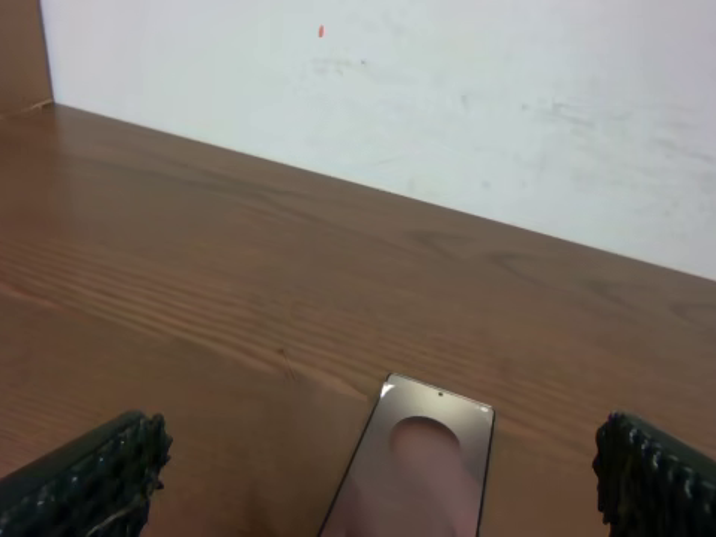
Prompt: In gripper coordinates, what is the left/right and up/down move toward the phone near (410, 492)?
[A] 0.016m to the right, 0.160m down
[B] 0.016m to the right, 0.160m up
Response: [A] 0.016m to the right, 0.160m down

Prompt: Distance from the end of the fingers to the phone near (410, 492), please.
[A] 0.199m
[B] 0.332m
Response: [A] 0.199m

